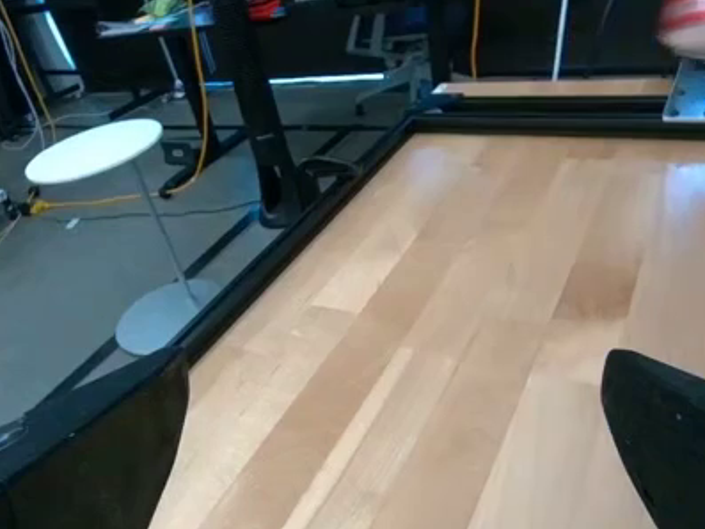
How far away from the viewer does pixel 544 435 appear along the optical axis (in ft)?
1.12

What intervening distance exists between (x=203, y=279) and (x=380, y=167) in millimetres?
1810

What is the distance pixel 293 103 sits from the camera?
3.99 meters

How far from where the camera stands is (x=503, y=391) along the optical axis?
374 millimetres

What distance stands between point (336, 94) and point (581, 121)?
345.0cm

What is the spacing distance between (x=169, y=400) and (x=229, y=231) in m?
2.62

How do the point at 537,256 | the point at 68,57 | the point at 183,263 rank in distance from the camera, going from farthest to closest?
the point at 68,57 → the point at 183,263 → the point at 537,256

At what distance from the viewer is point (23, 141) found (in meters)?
4.56

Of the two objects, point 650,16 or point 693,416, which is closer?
point 693,416

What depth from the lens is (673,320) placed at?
399 millimetres

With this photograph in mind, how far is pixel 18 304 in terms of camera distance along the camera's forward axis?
8.205 ft

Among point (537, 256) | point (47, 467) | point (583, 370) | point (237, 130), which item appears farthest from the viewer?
point (237, 130)

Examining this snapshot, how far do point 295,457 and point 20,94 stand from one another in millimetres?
5433

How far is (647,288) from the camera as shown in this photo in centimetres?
43.2

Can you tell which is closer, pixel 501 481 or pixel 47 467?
pixel 47 467

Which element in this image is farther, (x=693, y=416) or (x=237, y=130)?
(x=237, y=130)

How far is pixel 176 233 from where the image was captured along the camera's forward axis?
2774 mm

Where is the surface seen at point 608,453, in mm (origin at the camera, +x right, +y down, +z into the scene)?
(142, 105, 323)

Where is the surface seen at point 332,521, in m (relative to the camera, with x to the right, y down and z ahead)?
(-0.011, 0.144, 0.318)

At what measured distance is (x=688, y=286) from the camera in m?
0.42

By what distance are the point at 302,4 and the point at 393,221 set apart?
6.949ft

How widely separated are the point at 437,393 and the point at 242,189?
2.78 metres

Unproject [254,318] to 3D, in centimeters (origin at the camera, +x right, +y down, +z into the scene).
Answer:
(-8.4, 4.6, 48.7)
